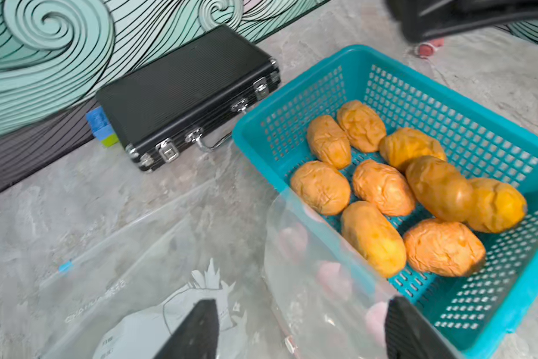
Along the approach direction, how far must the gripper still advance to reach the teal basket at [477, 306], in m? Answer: 0.116
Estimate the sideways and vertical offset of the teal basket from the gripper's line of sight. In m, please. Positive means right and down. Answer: [0.166, 0.165]
